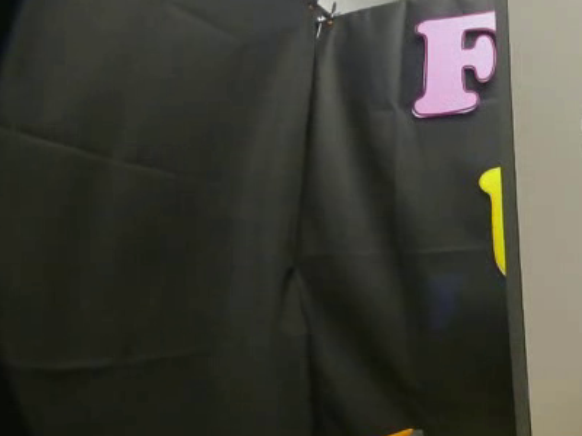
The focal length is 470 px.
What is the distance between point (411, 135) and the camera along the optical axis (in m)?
1.162

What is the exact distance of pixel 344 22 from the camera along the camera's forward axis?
1.339 metres

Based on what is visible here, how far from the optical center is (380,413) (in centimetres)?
120.9

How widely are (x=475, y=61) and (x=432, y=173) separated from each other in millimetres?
350

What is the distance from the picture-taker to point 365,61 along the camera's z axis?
1.268 m

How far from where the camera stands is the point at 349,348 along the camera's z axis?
4.116 feet

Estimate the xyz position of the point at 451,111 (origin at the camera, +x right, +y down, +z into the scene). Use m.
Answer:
(0.393, -0.311, 1.097)

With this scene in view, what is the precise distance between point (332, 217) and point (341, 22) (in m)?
0.680

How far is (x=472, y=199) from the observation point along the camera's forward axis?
3.442 feet

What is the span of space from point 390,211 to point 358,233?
4.50 inches

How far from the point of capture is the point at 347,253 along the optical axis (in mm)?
1258

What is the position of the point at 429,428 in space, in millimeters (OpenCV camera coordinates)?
(319, 655, 1121)

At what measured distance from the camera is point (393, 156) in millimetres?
1190

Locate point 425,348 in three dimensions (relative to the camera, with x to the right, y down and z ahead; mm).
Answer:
(325, 382, 1121)

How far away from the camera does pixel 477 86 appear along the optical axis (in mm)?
1055
